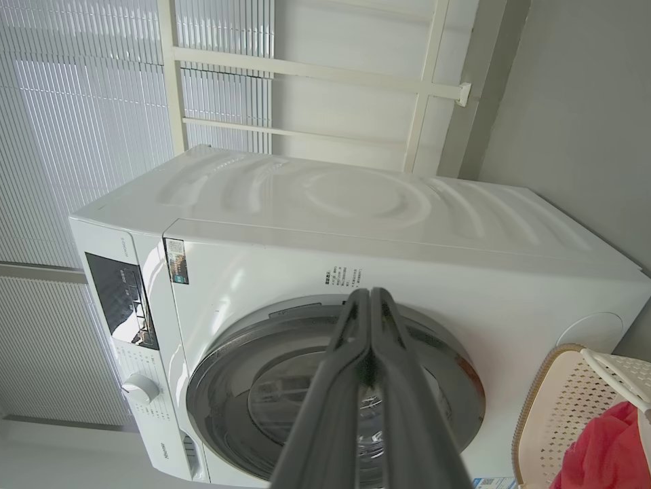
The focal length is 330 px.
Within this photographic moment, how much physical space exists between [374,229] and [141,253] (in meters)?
0.313

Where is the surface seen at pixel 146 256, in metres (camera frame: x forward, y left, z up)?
(0.449, 0.227, -0.016)

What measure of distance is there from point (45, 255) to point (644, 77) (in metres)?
2.358

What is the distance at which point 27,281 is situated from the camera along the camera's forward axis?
6.000ft

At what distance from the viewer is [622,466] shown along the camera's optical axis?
1.091 ft

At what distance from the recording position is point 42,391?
7.040 feet

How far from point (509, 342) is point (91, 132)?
1781 mm

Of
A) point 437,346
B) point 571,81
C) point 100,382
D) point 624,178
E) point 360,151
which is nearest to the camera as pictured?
point 437,346

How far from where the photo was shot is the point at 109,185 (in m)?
1.631

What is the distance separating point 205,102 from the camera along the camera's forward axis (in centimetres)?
139.7

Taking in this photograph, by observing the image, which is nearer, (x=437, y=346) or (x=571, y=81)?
(x=437, y=346)

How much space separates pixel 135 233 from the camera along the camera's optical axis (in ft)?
1.439

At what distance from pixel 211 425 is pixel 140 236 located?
32.4cm

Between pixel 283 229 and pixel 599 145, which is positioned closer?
pixel 283 229

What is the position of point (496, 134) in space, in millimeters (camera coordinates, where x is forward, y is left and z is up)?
(1074, -563, 364)

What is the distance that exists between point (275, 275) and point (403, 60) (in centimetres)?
115.7

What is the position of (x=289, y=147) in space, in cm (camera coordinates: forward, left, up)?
(143.5, 14.6, 39.8)

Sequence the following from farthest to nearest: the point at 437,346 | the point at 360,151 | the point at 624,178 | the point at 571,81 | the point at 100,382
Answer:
the point at 100,382 > the point at 360,151 > the point at 571,81 > the point at 624,178 > the point at 437,346

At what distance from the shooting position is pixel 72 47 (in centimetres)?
141.9

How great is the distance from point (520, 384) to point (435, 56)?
3.593 ft

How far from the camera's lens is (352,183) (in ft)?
2.382

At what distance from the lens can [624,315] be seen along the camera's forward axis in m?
0.442

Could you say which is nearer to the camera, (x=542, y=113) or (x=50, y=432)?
(x=542, y=113)
